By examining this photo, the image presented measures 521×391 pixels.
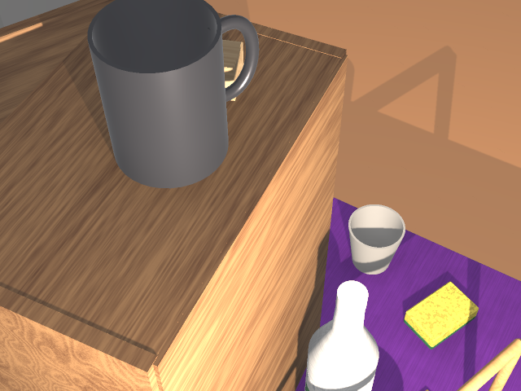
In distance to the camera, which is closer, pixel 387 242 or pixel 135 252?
pixel 135 252

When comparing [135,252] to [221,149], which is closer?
[135,252]

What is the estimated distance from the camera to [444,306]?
1025mm

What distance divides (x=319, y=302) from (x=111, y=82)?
517 mm

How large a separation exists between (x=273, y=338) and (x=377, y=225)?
15.70 inches

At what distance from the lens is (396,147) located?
6.838ft

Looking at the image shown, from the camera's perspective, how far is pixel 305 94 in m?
0.608

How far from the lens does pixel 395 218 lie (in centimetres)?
106.8

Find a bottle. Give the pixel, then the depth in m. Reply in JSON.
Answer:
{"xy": [343, 346], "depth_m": 0.760}

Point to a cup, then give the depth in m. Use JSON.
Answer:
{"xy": [377, 234], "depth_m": 1.107}

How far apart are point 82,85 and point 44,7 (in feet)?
5.343

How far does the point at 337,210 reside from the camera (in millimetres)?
1169

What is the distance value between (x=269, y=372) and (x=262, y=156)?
0.304 metres

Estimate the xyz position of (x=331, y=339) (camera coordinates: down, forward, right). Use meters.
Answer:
(0.147, 0.766, 0.073)

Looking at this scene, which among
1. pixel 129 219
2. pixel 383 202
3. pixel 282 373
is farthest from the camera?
pixel 383 202

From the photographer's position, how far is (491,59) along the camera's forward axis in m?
2.321

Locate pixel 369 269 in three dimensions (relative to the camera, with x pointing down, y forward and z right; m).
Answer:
(0.106, 1.077, 0.158)

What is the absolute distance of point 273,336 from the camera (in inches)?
29.13

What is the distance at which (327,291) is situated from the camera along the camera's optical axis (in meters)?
1.074
